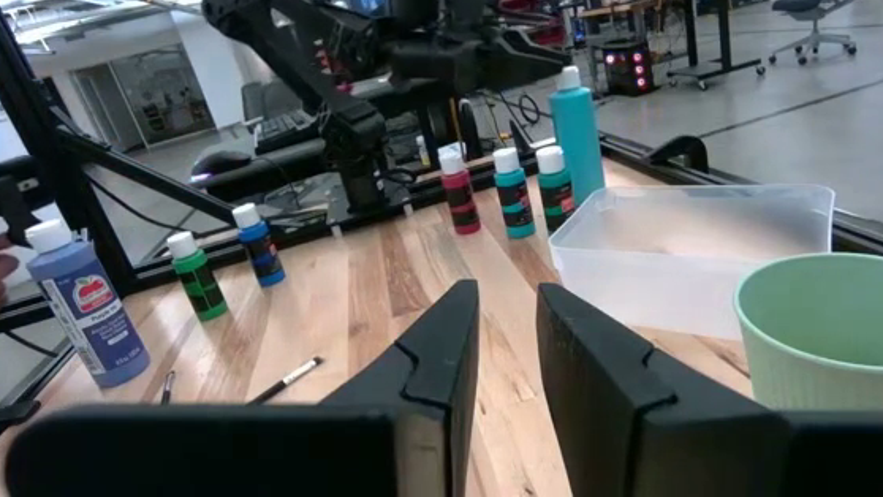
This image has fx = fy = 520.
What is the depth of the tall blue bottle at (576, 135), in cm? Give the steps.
Actual size: about 4.2 cm
Edges: (558, 139), (597, 132)
Size in pixels = sqrt((597 - 558)^2 + (139 - 132)^2) = 40 px
Depth = focal length * actual size / size in pixels = 520 * 4.2 / 40 = 54.6 cm
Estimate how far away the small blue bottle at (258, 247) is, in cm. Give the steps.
Actual size: about 10.2 cm
Edges: (243, 204), (271, 283)
Size in pixels = sqrt((271 - 243)^2 + (283 - 204)^2) = 84 px
Depth = focal length * actual size / size in pixels = 520 * 10.2 / 84 = 63.1 cm
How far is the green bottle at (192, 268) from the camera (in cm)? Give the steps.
Actual size: about 10.0 cm
Edges: (176, 235), (216, 316)
Size in pixels = sqrt((216 - 176)^2 + (316 - 235)^2) = 90 px
Depth = focal length * actual size / size in pixels = 520 * 10.0 / 90 = 57.8 cm
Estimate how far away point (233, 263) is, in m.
0.73
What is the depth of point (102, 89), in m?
4.22
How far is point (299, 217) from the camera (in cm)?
78.7
